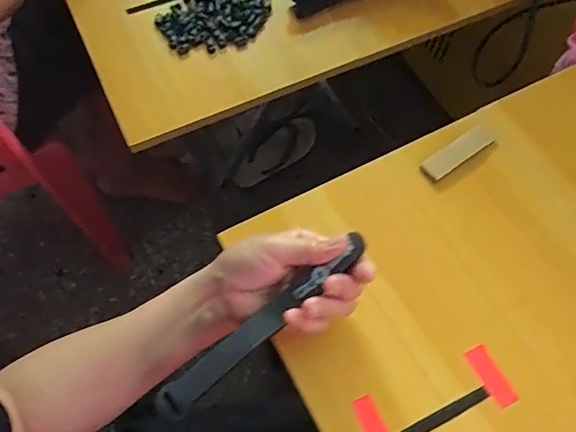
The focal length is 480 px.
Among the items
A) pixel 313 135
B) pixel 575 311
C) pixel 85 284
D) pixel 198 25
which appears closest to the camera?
pixel 575 311

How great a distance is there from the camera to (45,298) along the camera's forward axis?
99.3cm

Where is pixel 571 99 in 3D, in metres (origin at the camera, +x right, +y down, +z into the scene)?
(0.296, -0.121, 0.516)

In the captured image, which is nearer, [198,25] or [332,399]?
[332,399]

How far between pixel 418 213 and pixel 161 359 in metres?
0.270

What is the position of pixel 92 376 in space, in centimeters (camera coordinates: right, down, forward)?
(-15.8, 13.0, 37.9)

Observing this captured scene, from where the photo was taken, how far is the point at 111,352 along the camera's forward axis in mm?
382

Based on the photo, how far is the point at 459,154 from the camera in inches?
18.91

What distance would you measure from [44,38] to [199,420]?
0.582m

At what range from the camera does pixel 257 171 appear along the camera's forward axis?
111.7cm

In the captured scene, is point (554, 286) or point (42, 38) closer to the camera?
point (554, 286)

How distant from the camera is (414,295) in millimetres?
476

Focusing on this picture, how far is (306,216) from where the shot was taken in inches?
18.05

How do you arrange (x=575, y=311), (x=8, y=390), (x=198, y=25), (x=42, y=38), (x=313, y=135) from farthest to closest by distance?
(x=313, y=135) → (x=42, y=38) → (x=198, y=25) → (x=575, y=311) → (x=8, y=390)

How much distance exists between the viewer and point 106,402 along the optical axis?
385 mm

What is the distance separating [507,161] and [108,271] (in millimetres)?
828

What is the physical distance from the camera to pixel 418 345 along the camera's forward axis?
48.0 centimetres

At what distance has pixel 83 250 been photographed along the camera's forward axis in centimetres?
102.4

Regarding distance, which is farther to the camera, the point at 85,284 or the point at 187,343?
the point at 85,284

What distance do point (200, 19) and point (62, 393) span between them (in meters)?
0.470

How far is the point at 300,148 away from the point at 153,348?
0.827 metres

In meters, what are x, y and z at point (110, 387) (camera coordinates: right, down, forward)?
(-0.145, 0.140, 0.382)

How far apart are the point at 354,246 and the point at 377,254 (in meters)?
0.109
